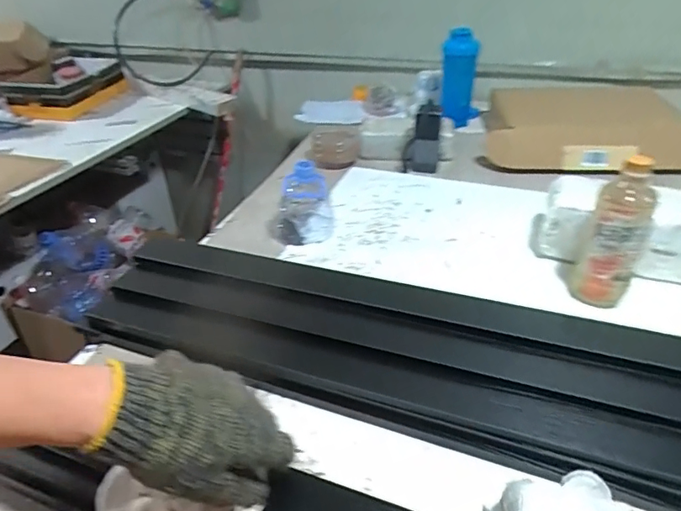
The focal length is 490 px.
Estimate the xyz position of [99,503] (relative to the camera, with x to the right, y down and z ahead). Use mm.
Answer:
(-168, 173, 344)

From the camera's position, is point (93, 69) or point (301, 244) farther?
point (93, 69)

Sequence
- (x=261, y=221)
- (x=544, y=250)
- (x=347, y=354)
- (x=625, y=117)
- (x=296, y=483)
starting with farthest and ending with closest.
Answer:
(x=625, y=117) → (x=261, y=221) → (x=544, y=250) → (x=347, y=354) → (x=296, y=483)

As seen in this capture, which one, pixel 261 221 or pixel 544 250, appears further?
pixel 261 221

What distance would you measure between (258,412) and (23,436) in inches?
5.36

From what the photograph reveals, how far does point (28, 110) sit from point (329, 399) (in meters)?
1.631

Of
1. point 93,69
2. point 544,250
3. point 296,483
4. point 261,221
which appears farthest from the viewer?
point 93,69

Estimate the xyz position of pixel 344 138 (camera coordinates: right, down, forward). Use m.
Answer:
(0.008, -0.244, 1.026)

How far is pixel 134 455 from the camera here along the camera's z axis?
0.290 meters

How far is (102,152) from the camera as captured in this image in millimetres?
1316

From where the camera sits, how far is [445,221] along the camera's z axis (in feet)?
2.822

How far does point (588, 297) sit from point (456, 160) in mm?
498

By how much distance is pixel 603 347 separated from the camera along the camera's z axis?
0.540 meters

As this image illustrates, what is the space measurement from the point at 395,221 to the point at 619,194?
0.370 metres

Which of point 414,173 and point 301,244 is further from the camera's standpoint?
point 414,173

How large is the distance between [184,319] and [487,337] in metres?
0.391

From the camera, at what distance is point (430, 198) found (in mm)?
930

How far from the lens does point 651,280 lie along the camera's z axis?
70.8cm

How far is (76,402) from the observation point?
28.0cm

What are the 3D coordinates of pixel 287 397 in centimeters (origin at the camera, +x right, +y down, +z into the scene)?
(-6.0, 16.2, 56.5)

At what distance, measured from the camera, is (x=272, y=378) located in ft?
1.854

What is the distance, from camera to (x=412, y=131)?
40.30 inches

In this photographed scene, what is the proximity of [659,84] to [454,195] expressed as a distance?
741mm
